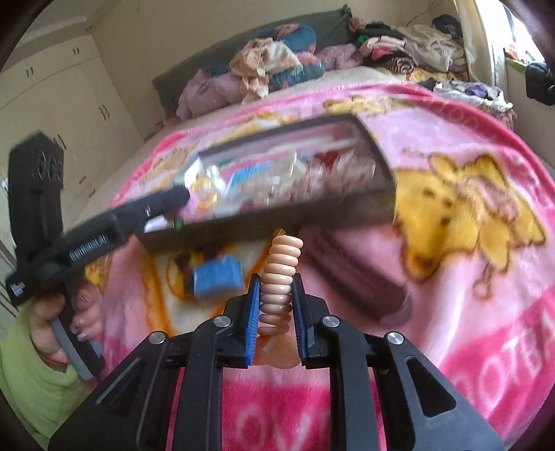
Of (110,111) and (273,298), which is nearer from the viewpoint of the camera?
(273,298)

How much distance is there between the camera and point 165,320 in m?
0.179

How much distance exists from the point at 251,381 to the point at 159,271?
171 mm

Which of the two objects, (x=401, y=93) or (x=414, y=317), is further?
(x=401, y=93)

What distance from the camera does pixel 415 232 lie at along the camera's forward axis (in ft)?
0.501

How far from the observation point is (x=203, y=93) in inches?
46.95

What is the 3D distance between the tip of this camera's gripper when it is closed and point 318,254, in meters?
0.053

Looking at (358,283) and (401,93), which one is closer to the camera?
(358,283)

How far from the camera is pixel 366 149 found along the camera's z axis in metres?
0.233

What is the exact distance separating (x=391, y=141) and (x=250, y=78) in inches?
42.46

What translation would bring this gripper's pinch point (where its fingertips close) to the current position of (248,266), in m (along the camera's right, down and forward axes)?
(-0.026, 0.000, 0.065)

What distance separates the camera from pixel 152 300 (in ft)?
0.660

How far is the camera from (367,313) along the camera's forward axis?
0.128 m

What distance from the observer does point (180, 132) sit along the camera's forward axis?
0.785 metres

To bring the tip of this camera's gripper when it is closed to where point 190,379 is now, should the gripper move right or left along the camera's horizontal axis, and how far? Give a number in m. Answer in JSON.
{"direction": "left", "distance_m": 0.025}

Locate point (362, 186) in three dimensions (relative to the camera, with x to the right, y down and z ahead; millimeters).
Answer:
(76, -36, 174)

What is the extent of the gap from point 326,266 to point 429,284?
3.19 inches

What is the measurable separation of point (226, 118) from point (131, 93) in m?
2.548

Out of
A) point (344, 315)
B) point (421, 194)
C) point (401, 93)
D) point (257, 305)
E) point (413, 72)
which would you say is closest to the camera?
point (257, 305)

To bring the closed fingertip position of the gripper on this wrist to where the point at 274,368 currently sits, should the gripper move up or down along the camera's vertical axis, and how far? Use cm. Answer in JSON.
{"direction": "down", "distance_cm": 6.1}

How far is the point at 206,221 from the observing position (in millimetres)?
192

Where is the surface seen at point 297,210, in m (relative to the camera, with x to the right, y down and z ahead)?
(0.017, -0.014, 0.170)

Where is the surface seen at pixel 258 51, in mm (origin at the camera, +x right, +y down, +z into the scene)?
(-99, -1003, 900)

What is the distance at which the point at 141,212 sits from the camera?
0.412 feet

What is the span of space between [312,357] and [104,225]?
12.1 centimetres

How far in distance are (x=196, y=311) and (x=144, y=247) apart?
0.134 m

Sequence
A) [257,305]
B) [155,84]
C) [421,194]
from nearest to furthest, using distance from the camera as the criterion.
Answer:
[257,305] < [421,194] < [155,84]
